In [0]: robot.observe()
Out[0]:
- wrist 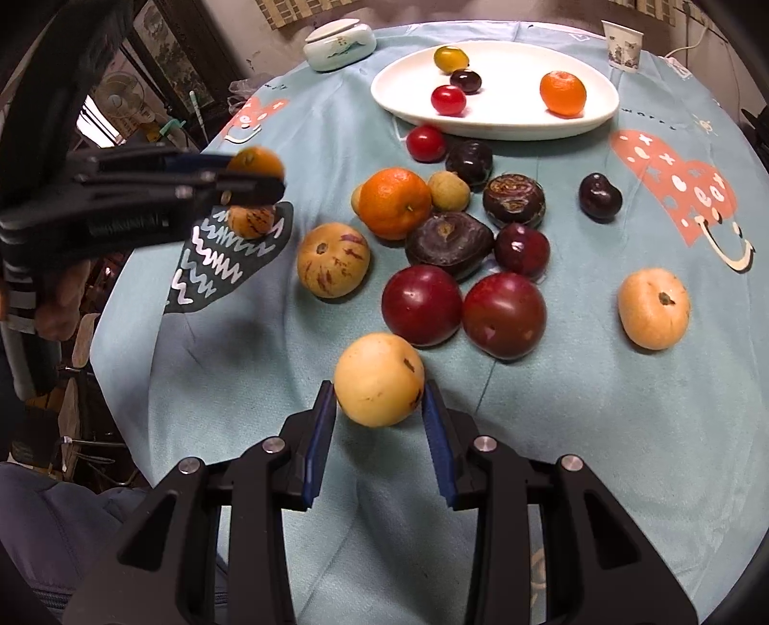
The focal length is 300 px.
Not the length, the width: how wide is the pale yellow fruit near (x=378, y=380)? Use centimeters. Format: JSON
{"estimate_cm": 4}
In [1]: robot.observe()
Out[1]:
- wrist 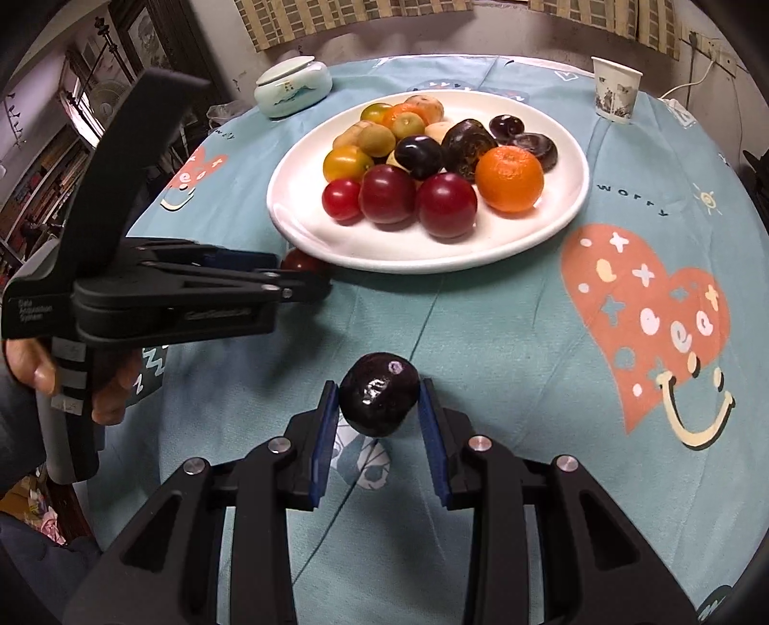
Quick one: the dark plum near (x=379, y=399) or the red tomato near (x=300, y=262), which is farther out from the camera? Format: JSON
{"estimate": "red tomato"}
